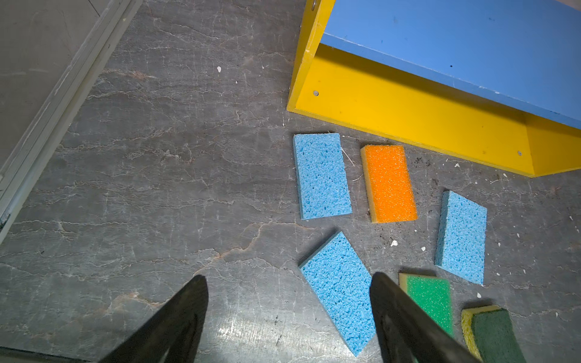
Panning which way, right or left, would bring the scourer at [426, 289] through the centre of the view before it exits?
A: left B: right
Answer: B
If the gripper ignored the item closer to the image's top edge, which of the scourer or the orange sponge at [390, 193] would it pick?
A: the scourer B: the orange sponge
Answer: A
Which side edge of the image, right or left, would the light blue sponge at [463, 216] reach first if pushed sideways along the shortest route out?
A: left B: right
Answer: B
If a waterline drawn on the image rose steadily from its bottom edge, which of the light blue sponge at [463, 216] or the scourer would it reach first?
A: the light blue sponge B: the scourer
Answer: B
Were the scourer dragged directly away from the gripper, would it drift left or right in this view?
A: right B: left
Answer: A
